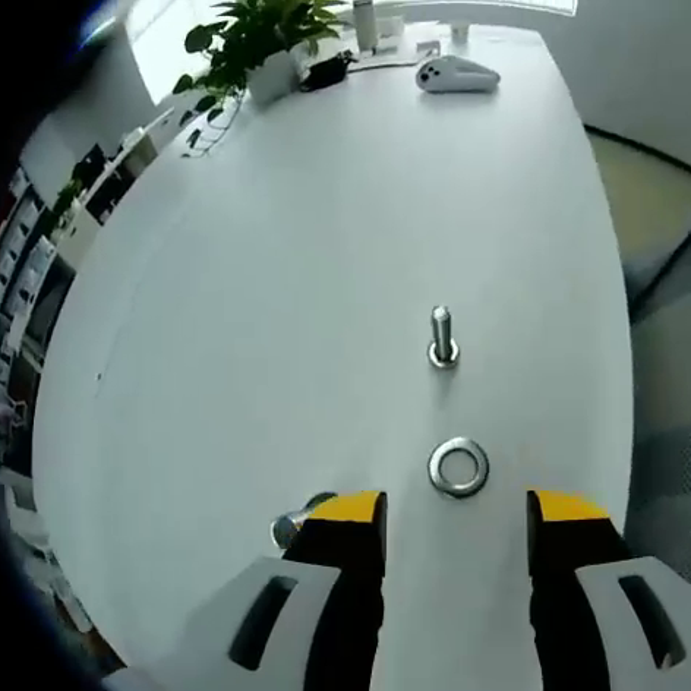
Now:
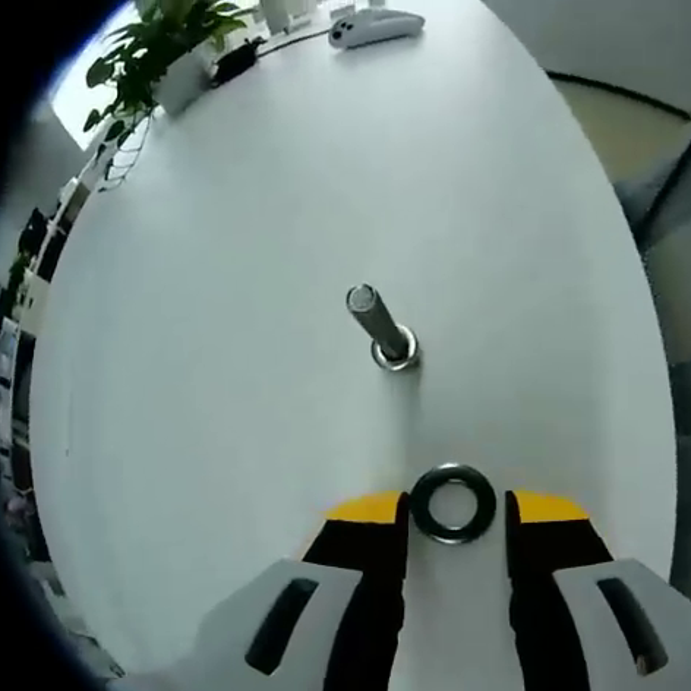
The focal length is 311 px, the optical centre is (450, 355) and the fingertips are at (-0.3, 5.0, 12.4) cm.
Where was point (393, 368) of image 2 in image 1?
[438, 365]
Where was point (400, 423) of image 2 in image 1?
[433, 409]
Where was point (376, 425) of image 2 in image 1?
[417, 405]
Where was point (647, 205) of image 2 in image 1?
[645, 284]
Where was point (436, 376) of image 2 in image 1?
[468, 376]
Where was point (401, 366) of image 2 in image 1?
[443, 365]
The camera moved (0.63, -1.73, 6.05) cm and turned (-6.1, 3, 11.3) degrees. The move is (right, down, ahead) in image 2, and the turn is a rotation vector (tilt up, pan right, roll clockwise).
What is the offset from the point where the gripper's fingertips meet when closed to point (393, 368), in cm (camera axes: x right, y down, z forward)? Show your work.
In image 1: (438, 365)
Lens distortion: small
Corrected for the turn = (438, 365) rotated by (6.1, -3, -11.3) degrees = (421, 336)
Shift in y = 336 - 368 = -32 px
Pixels from centre = 336 - 355 = -19 px
Depth = (focal length * move down - pixels from centre * move ahead) / shift = (311 * (-1.73) - (-19) * 6.05) / (-32) = (-538.03 - (-114.95)) / (-32) = -423.08 / (-32) = 13.2 cm
Right of the camera = (x - centre x) * depth / focal length = (393 - 450) * 13.2 / 311 = -2.4 cm
Down from the camera = (y - centre y) * depth / focal length = (368 - 355) * 13.2 / 311 = 0.6 cm
From the fingertips = (right, down, depth) - fingertips = (-2.4, 0.6, 13.2) - (-0.3, 5.0, 12.4) = (-2.1, -4.4, 0.8) cm
If I closed now, would that point be between the fingertips? no
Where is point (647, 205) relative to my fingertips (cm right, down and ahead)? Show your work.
In image 1: (645, 284)
Lens distortion: too large to triangulate
Depth: about 14.9 cm
Right of the camera: about 12.4 cm
Down from the camera: about -9.4 cm
From the fingertips = (right, down, depth) - fingertips = (12.4, -9.4, 14.9) - (-0.3, 5.0, 12.4) = (12.7, -14.4, 2.5) cm
If I closed now, would that point be between the fingertips? no
